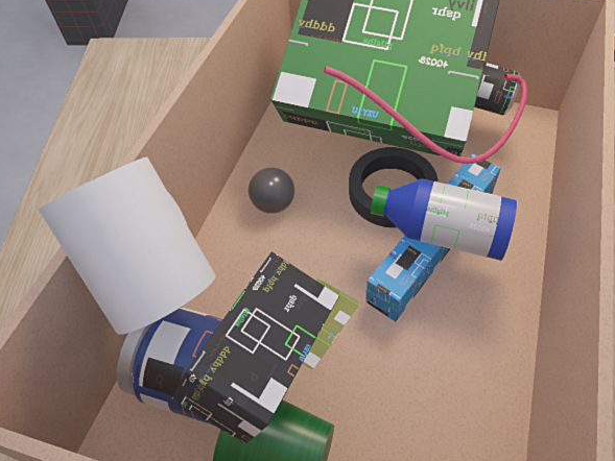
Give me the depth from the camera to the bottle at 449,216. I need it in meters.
0.497 m
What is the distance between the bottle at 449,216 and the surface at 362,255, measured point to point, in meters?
0.130 m
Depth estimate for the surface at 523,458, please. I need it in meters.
0.469 m
